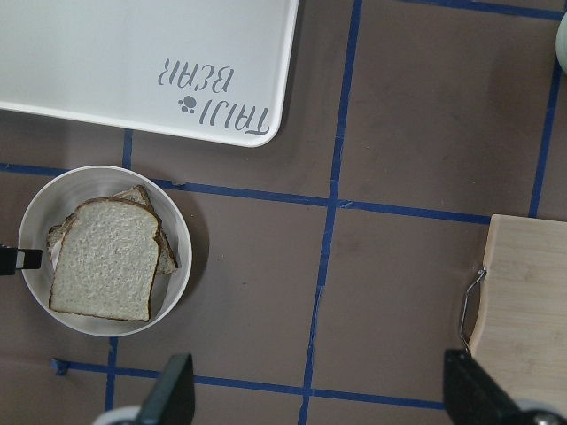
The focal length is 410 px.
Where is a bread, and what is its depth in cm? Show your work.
Position in the image: (109, 254)
Edge pixels: (98, 316), (116, 198)
Apparent span = √((116 - 98)² + (316 - 198)²) = 119 px
True span ≈ 13.4 cm
Distance = focal length × true span / apparent span = 410 × 13.4 / 119 = 46.2 cm
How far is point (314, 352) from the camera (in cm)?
50.7
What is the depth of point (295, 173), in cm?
48.1
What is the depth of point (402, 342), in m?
0.504
